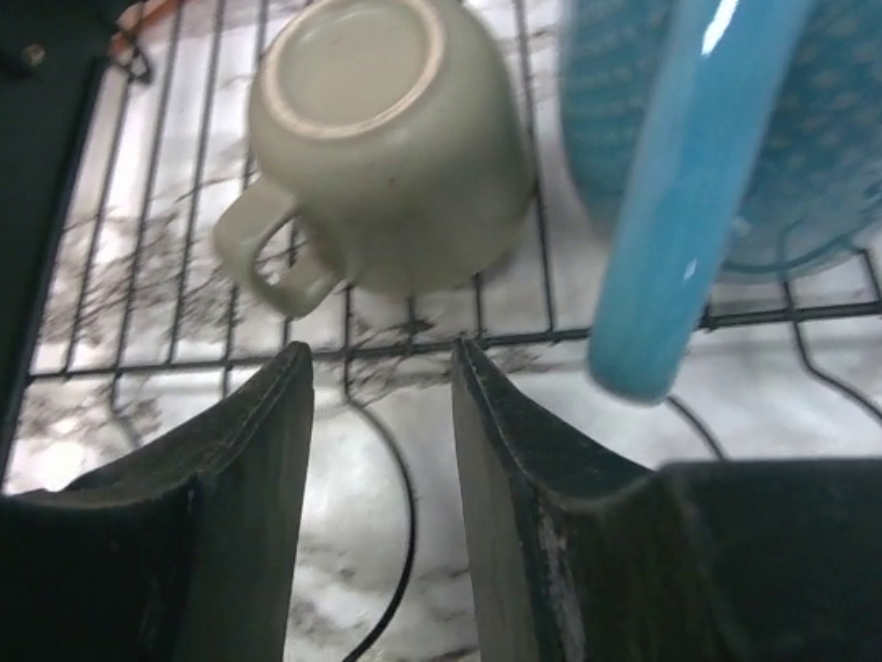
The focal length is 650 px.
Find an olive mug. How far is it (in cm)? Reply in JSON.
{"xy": [387, 146], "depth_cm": 12.6}
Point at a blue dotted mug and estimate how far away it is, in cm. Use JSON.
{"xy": [730, 72], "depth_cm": 7.2}
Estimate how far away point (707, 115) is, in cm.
7.5
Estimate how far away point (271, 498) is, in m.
0.103
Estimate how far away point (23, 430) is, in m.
0.216
